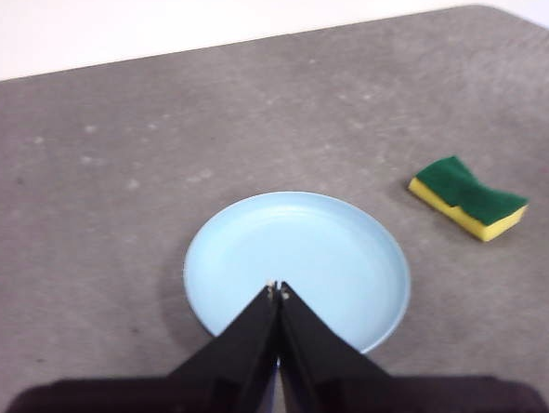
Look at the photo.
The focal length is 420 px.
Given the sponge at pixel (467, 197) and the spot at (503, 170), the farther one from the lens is the spot at (503, 170).
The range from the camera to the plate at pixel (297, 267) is forty-one centimetres.
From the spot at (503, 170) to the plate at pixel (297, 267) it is thirty-two centimetres.
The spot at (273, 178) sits fifty-two centimetres from the camera.
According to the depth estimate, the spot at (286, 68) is seventy-four centimetres from the camera.
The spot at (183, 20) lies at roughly seventy-four centimetres from the camera.
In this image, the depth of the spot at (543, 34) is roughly eighty-nine centimetres.
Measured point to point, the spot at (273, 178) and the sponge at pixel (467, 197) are twenty-two centimetres apart.
